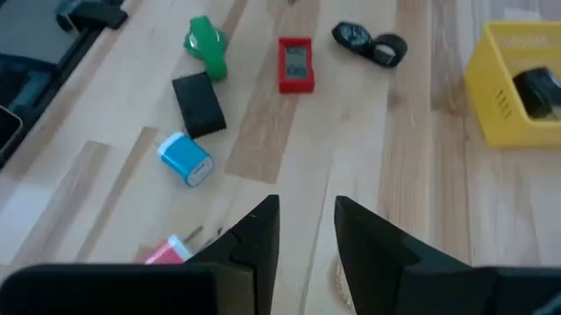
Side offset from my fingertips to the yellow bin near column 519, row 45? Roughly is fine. 223 mm right.
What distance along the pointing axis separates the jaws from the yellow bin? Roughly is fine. 202 mm.
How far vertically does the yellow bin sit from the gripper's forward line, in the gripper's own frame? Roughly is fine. 62 mm up.
